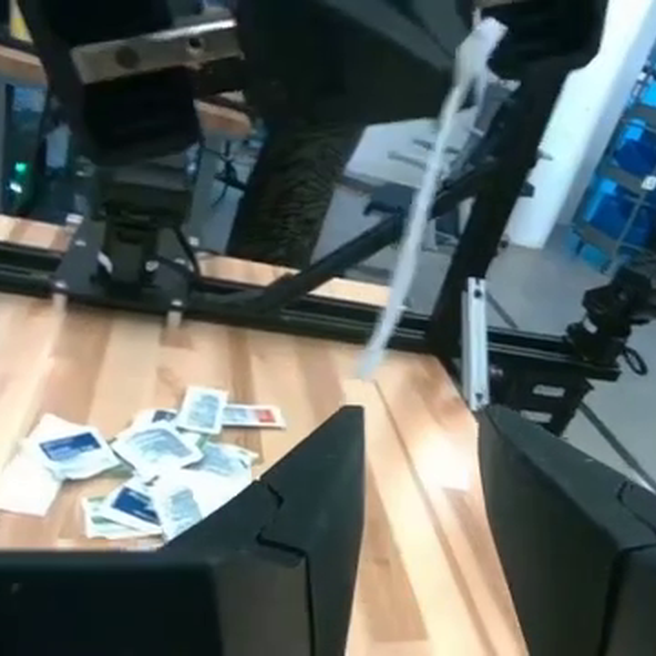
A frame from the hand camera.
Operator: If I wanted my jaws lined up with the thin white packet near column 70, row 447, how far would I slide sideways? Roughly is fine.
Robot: Left by 9in
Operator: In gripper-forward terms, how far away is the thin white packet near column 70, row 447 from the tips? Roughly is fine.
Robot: Approx. 10in
